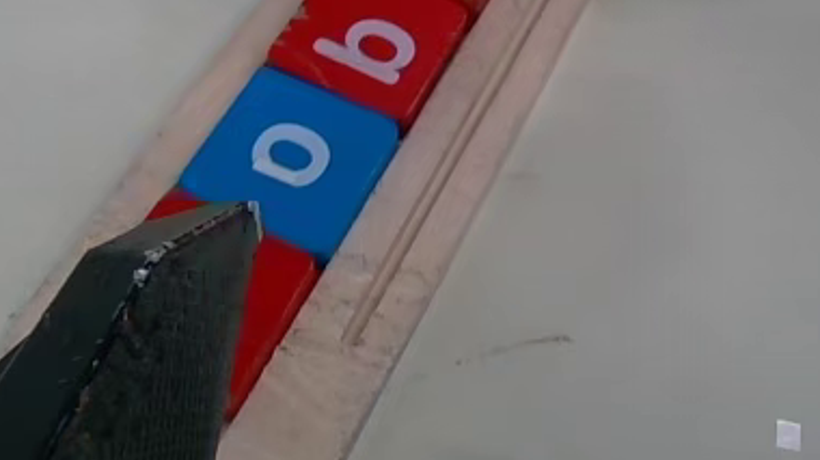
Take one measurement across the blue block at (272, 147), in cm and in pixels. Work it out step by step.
True span ~ 3.1 cm
Endpoints: (220, 122), (367, 195)
Span in the image = sqrt((367 - 220)**2 + (195 - 122)**2) = 164 px
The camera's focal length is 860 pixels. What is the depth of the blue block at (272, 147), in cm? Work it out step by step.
Depth = focal length * true span / span in the image = 860 * 3.1 / 164 = 16.3 cm
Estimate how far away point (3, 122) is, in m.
0.160
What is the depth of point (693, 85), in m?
0.180
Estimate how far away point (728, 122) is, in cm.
17.6
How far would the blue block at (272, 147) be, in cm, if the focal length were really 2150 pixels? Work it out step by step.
Depth = focal length * true span / span in the image = 2150 * 3.1 / 164 = 40.6 cm
